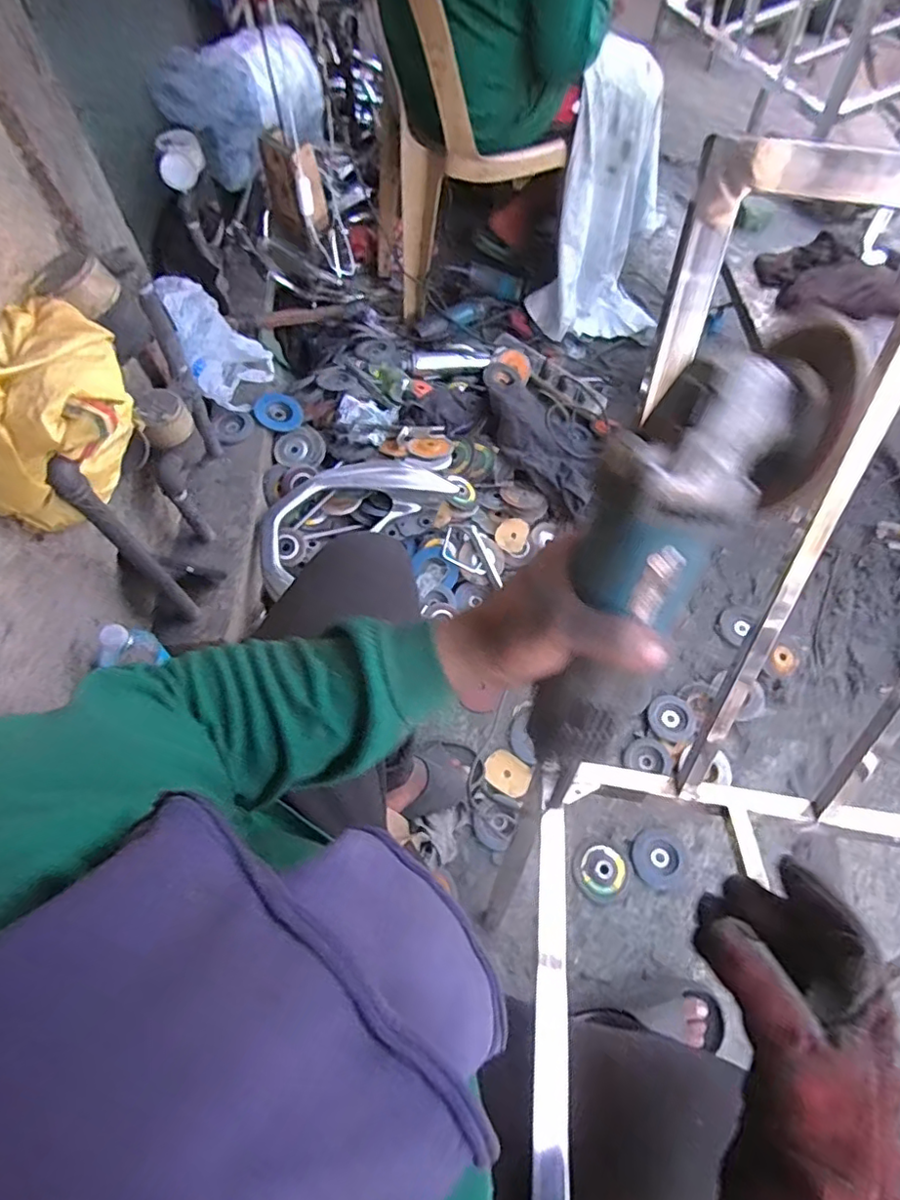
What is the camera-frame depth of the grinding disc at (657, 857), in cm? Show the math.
Edges: (657, 829), (657, 892)
True span across the view ≈ 10.9 cm
Apparent span = 892 - 829 = 63 px
Focal length ≈ 580 px
Depth = focal length * true span / apparent span = 580 * 10.9 / 63 = 100.3 cm
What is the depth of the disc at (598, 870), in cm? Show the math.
Edges: (601, 843), (601, 904)
True span across the view ≈ 10.4 cm
Apparent span = 904 - 843 = 61 px
Depth = focal length * true span / apparent span = 580 * 10.4 / 61 = 98.9 cm
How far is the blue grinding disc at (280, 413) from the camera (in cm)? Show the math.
Edges: (251, 413), (303, 413)
True span across the view ≈ 11.4 cm
Apparent span = 303 - 251 = 52 px
Depth = focal length * true span / apparent span = 580 * 11.4 / 52 = 127.2 cm
